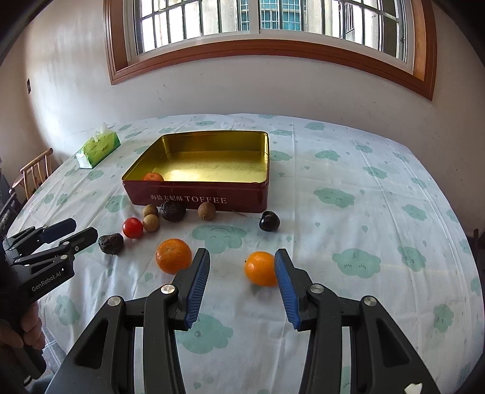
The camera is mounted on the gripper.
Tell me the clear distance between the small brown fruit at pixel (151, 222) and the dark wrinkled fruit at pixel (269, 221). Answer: 13.8 centimetres
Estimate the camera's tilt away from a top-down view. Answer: 48 deg
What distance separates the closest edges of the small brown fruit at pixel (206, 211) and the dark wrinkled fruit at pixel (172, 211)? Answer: 2.1 centimetres
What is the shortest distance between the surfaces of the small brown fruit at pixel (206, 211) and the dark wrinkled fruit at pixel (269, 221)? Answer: 6.1 centimetres
